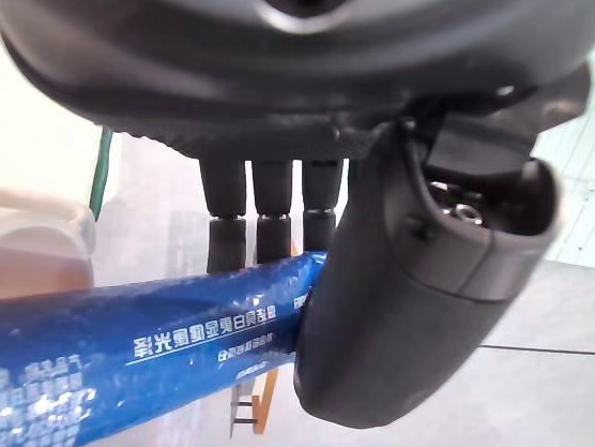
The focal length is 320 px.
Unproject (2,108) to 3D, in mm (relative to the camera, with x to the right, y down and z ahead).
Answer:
(-195, -76, 215)

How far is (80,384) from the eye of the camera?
6.1 centimetres

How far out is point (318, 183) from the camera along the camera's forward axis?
5.79 inches

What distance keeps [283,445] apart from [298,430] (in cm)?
5.1

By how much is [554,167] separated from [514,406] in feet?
1.73

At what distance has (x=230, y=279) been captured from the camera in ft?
0.31

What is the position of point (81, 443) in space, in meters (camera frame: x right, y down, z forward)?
(-0.045, 0.045, 0.064)

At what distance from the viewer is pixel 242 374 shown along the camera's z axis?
0.09 meters

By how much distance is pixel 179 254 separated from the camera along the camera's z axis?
525 mm

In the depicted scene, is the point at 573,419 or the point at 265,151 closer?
the point at 265,151

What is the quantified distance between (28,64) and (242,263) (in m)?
0.09

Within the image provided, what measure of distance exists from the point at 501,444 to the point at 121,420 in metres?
0.97

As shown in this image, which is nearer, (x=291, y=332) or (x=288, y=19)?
(x=288, y=19)

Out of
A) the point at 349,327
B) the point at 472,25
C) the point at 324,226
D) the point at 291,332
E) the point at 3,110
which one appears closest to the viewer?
the point at 472,25

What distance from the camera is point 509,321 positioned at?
632mm

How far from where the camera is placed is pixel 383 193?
5.2 cm

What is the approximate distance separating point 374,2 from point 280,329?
0.08 m

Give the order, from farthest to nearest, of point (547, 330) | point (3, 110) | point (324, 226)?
point (547, 330)
point (3, 110)
point (324, 226)

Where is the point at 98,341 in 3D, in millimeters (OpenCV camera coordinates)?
(-40, 24, 64)

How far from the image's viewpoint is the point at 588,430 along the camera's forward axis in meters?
0.74

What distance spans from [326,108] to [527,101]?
0.099 ft

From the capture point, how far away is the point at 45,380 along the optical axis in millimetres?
57

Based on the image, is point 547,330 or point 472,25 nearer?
point 472,25
